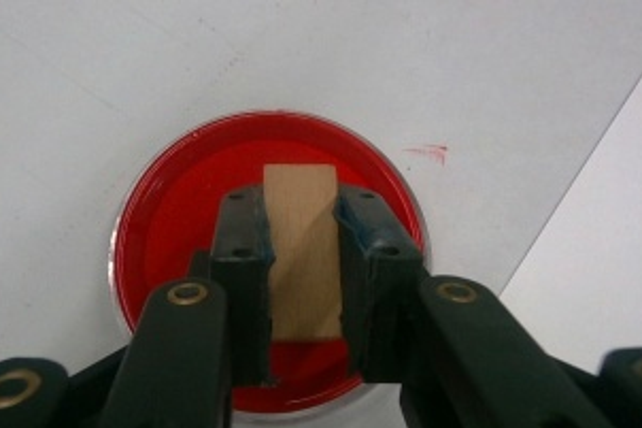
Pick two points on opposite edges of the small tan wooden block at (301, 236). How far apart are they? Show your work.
Real size ~ 3.4 cm
Endpoints: (299, 166), (306, 340)
Apparent size = sqrt((306 - 299)**2 + (340 - 166)**2) = 174 px
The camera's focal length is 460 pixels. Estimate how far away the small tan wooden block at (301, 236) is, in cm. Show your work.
Distance = focal length * real size / apparent size = 460 * 3.4 / 174 = 9.0 cm
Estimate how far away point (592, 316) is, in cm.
12.3
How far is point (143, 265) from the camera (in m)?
0.112
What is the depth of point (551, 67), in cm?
14.0
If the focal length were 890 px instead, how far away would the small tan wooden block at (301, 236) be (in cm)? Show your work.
Distance = focal length * real size / apparent size = 890 * 3.4 / 174 = 17.4 cm
